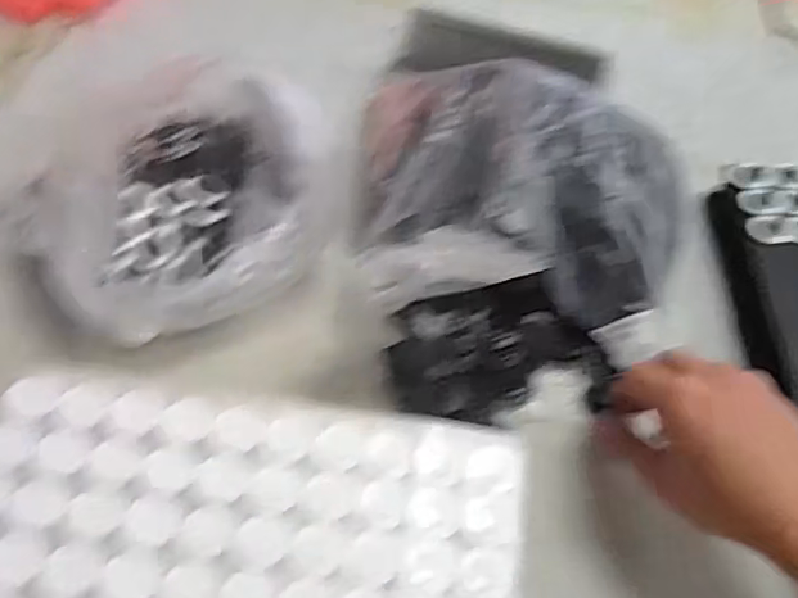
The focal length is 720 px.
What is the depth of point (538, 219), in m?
0.44
